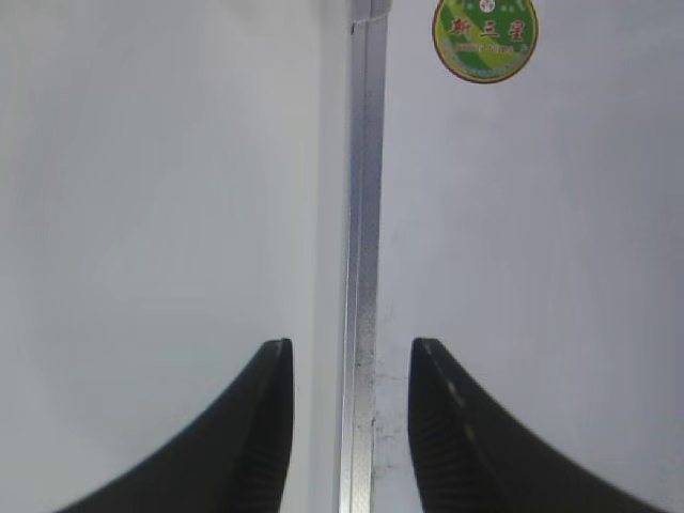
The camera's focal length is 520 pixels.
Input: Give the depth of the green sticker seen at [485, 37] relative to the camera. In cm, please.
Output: about 27.5 cm
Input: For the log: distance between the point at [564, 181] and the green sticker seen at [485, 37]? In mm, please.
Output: about 86 mm
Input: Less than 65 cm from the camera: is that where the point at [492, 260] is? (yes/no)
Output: yes
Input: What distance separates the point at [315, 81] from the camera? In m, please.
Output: about 0.280 m
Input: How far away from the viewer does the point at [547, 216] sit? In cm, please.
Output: about 28.1 cm
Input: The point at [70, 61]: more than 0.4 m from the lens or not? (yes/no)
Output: no
